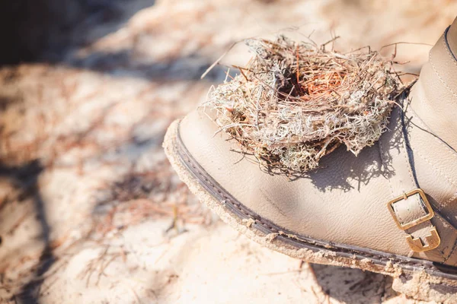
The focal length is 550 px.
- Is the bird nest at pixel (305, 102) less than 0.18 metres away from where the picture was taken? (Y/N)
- N
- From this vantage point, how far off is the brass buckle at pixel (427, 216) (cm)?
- 30 centimetres
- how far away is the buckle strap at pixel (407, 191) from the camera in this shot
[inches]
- 12 inches
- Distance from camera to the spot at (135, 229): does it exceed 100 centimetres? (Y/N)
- N
